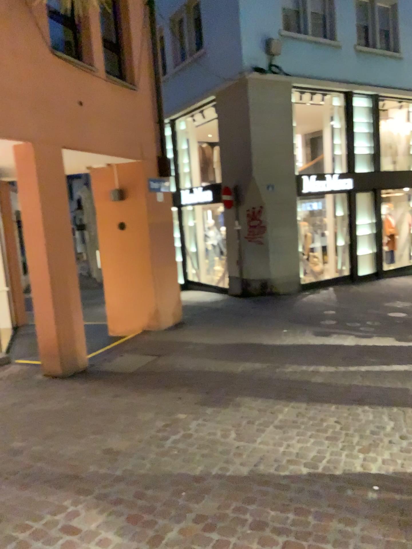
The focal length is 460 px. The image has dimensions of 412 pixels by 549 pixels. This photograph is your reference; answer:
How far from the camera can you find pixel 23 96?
468 centimetres

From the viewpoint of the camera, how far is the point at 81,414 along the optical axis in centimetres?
396

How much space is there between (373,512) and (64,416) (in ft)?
8.44

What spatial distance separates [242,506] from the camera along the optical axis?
8.32 ft

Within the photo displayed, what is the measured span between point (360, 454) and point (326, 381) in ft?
4.93

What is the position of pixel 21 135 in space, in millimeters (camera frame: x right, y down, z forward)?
(-1865, -1355, 4656)

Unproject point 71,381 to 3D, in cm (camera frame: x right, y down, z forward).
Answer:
(-142, 120, 486)

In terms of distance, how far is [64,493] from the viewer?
2717 millimetres

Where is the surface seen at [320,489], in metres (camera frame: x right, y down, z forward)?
(0.67, 1.28, 2.67)

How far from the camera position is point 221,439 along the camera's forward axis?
11.1 feet

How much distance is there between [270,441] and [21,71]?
13.9 ft

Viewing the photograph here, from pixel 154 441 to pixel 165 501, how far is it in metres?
0.78

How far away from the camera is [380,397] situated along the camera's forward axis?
4082mm

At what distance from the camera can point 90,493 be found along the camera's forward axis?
271 centimetres

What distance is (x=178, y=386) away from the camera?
465 centimetres

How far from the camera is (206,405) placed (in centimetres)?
409
